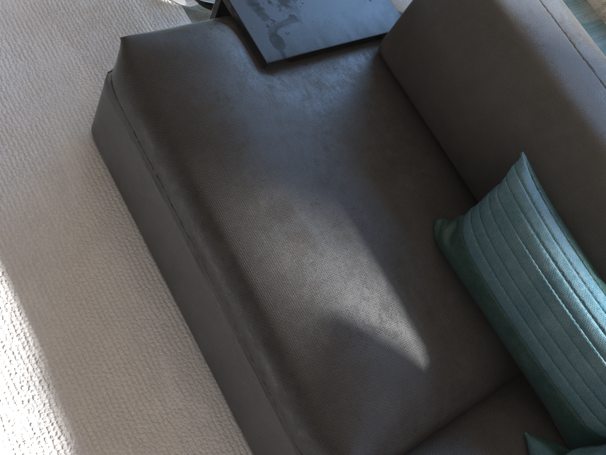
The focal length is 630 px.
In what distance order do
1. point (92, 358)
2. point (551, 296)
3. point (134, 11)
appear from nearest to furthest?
point (551, 296) < point (92, 358) < point (134, 11)

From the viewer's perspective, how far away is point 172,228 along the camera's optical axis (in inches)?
51.1

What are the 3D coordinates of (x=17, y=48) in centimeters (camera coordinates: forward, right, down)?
(157, -72, -45)

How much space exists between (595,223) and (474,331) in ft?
0.98

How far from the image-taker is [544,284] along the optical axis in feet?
3.66

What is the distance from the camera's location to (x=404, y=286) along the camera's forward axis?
121 centimetres

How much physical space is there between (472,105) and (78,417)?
1018 millimetres

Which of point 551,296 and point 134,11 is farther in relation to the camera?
point 134,11

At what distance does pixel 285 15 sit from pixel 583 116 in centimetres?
66

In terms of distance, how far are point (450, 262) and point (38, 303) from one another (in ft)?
2.83

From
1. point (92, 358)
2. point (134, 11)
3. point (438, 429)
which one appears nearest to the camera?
point (438, 429)

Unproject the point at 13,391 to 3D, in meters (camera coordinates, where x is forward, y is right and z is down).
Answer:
(1.23, -0.58, 0.33)

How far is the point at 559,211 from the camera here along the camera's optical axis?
1.20m

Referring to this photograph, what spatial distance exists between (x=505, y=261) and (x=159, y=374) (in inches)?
29.7

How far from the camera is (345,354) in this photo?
1.12m

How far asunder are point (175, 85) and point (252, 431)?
2.37 feet

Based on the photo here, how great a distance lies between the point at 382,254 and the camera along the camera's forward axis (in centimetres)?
122

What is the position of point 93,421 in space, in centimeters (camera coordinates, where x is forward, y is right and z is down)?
(126, -43, 39)

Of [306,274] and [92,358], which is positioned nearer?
[306,274]

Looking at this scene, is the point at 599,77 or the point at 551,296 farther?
the point at 599,77

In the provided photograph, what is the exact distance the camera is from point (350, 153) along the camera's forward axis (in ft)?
4.29

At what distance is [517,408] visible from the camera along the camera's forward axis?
4.00 ft

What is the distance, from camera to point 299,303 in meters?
1.14
